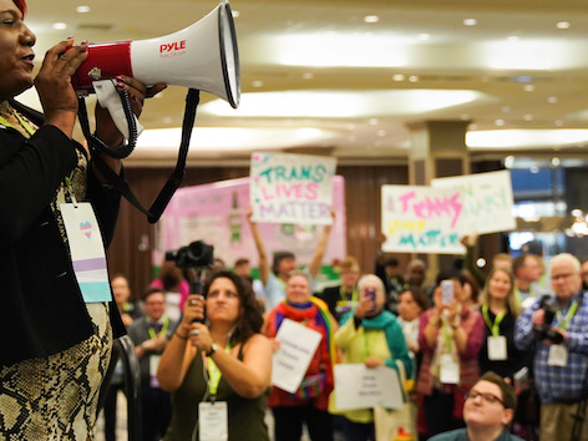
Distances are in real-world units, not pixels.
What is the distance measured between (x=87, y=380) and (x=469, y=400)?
9.78 ft

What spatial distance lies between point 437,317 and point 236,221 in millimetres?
11215

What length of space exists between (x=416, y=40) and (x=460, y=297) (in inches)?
284

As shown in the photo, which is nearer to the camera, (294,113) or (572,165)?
(294,113)

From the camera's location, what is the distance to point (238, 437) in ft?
14.6

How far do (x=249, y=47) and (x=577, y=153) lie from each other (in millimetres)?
15760

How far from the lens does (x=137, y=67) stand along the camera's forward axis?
1677mm

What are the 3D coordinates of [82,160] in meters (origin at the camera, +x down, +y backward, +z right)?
(-0.09, -1.75, -0.31)

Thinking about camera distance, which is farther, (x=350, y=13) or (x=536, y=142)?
(x=536, y=142)

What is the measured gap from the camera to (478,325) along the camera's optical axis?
744 centimetres

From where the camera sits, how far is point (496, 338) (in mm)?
7403

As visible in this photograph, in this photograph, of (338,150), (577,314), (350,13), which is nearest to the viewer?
(577,314)

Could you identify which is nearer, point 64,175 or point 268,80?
point 64,175

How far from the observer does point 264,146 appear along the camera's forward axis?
24563mm

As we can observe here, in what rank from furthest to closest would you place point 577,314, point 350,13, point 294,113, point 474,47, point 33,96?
point 294,113 → point 474,47 → point 350,13 → point 33,96 → point 577,314

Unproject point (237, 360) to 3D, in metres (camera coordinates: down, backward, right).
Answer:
(0.54, -4.53, -0.22)

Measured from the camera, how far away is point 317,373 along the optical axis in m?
7.62

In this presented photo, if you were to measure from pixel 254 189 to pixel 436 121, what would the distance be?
10496mm

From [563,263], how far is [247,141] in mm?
17265

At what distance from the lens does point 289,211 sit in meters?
9.85

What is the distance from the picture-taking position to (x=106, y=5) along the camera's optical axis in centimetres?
1120

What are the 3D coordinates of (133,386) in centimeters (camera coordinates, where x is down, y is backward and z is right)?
(33, -235, -32)

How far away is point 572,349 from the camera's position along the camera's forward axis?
6659 mm
